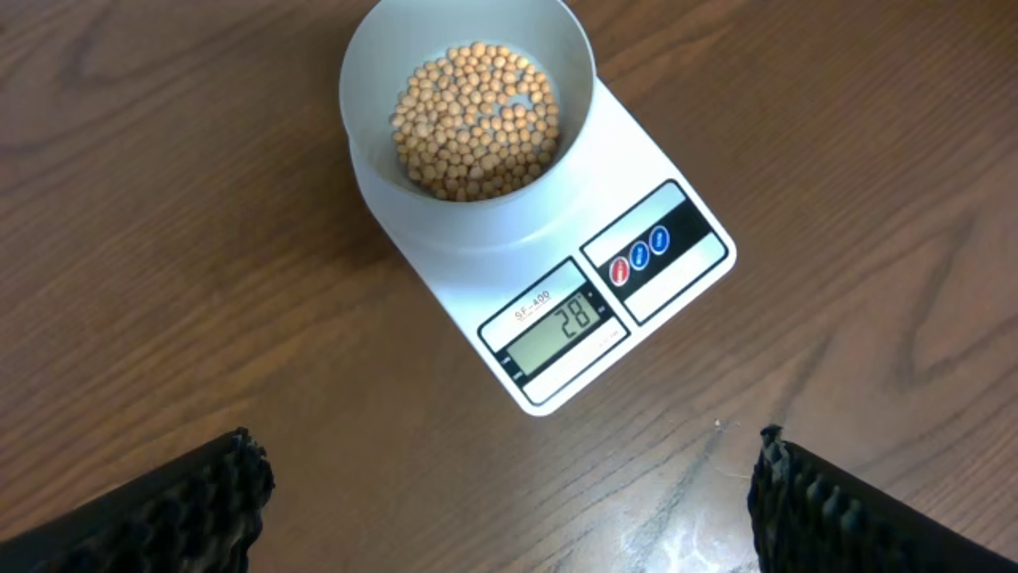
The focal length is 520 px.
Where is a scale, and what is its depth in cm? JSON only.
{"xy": [563, 265], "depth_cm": 28.7}
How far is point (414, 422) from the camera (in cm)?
29.8
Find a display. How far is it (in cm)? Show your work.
Pixel: (575, 317)
Opposite edges: (518, 362), (591, 304)
Size in the image = √((591 - 518)² + (362 - 304)²) = 93 px
Real size ≈ 5.2 cm
Distance = focal length × real size / size in the image = 520 × 5.2 / 93 = 29.1 cm
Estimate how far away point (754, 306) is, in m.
0.30
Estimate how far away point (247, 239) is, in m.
0.32
